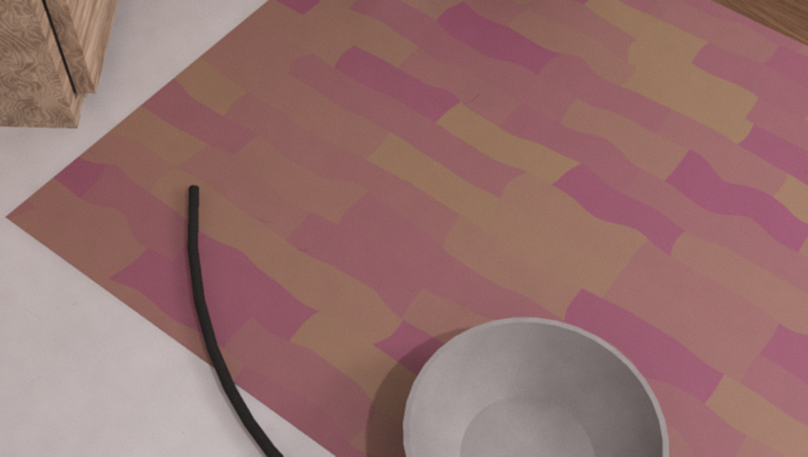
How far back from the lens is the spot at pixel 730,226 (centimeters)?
around 61.9 centimeters
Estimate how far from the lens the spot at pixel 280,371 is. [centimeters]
around 55.4 centimeters
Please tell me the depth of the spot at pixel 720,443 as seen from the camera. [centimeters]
around 53.7 centimeters
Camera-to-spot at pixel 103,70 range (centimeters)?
around 68.0 centimeters
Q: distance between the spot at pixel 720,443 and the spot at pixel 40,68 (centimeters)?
around 44.1 centimeters
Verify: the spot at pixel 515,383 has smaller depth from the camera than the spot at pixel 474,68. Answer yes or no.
yes
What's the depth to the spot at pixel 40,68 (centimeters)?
around 60.6 centimeters
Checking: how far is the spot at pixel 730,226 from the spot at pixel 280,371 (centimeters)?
around 28.4 centimeters
